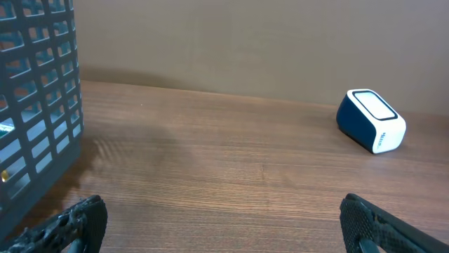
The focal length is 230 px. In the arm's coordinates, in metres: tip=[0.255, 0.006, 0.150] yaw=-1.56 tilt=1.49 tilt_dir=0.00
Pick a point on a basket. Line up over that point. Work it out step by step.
Basket: pixel (41, 109)
Spot straight below the gripper: below the picture
Error right in the picture ≈ -0.191 m
Error up in the picture ≈ 0.148 m
Picture right, in the arm's axes = (cos(yaw), sin(yaw)) = (cos(-1.56), sin(-1.56)) = (0.011, -1.000)
Picture up, in the arm's axes = (-sin(yaw), cos(yaw)) = (1.000, 0.011)
Move = error right · picture right + error up · picture up = -0.191 · (0.011, -1.000) + 0.148 · (1.000, 0.011) = (0.146, 0.193) m
New position = tip + move = (0.255, 0.006) + (0.146, 0.193) = (0.401, 0.199) m
Length of the move = √(0.146² + 0.193²) = 0.242 m
Already lined up (within 0.02 m)? 0.242 ≥ 0.02, so no
